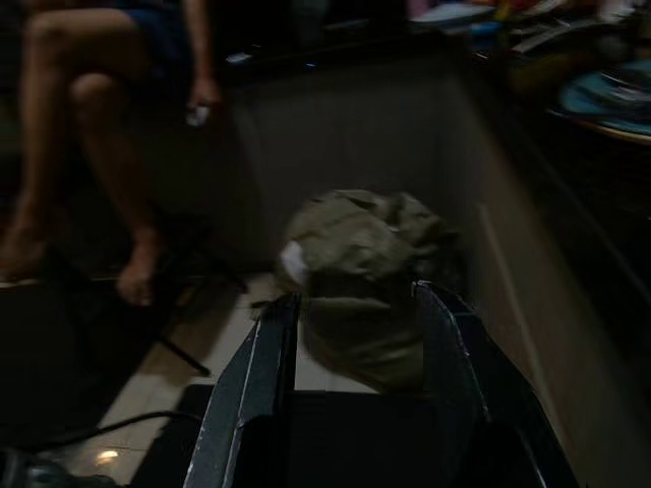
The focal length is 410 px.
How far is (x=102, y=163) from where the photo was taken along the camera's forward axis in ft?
3.29

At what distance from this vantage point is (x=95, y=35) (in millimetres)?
878

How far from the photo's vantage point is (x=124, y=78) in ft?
3.19

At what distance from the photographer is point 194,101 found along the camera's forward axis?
121.3 centimetres

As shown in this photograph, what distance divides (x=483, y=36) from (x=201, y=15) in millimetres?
721

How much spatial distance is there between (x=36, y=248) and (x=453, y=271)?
3.650 ft

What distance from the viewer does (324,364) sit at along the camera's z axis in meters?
1.30

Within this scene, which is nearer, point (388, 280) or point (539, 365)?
point (539, 365)

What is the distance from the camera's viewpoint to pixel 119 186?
1045mm

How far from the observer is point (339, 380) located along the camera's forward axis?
1.24 metres

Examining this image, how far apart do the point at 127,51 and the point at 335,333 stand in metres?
0.86

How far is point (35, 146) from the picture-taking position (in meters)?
0.93

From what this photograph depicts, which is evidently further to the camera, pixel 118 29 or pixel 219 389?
pixel 118 29

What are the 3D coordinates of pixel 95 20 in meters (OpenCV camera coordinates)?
(-0.493, -0.455, 0.876)

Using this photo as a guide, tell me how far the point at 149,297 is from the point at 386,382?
2.283ft

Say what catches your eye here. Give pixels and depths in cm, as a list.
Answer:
- green bag (371, 276): 102.2 cm

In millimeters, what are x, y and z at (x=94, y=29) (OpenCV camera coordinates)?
(-495, -436, 876)

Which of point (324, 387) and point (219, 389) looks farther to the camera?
point (324, 387)
